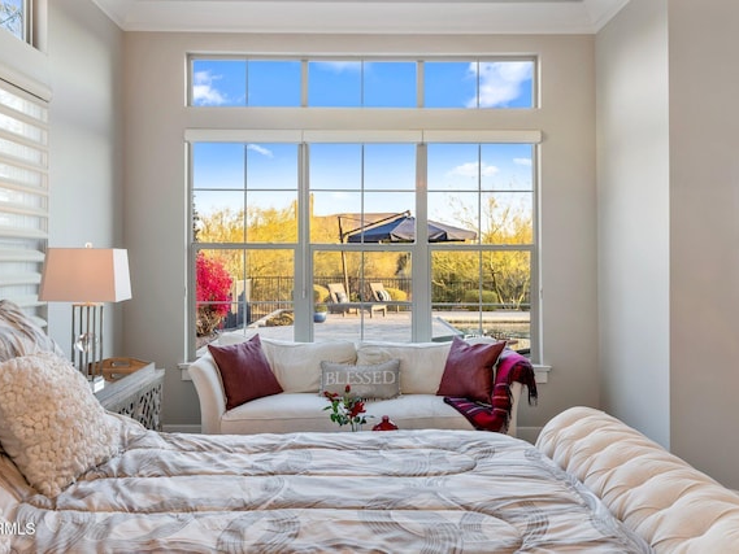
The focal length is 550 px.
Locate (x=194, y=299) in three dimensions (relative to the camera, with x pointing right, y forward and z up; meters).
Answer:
(-1.37, 4.28, -0.17)

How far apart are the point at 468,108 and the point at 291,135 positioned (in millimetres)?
1378

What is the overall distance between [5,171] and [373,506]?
8.43ft

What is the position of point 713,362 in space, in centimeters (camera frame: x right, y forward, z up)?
(195, 318, -49)

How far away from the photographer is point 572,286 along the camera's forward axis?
14.1 feet

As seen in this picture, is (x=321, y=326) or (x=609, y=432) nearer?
(x=609, y=432)

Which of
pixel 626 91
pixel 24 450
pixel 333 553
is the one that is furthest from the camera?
pixel 626 91

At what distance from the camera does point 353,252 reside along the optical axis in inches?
171

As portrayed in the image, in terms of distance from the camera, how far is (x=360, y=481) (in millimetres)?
1458

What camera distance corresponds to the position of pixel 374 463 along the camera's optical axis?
1606 millimetres

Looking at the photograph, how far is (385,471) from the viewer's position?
5.05 feet

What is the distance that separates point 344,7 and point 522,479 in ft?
12.1

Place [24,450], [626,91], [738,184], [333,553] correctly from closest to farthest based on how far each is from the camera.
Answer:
1. [333,553]
2. [24,450]
3. [738,184]
4. [626,91]

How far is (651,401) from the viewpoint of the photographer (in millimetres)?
3480

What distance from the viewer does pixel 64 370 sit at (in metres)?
1.60

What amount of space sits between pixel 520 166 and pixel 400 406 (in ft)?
7.07

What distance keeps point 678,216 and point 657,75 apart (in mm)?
876

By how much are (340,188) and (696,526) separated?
3541mm

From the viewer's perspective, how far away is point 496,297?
4375 mm

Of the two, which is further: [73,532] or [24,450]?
[24,450]

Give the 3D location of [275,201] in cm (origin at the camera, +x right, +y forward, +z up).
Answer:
(-73, 431, 59)

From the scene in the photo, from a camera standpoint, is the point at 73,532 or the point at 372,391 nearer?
the point at 73,532

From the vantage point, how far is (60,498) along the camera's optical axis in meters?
1.33
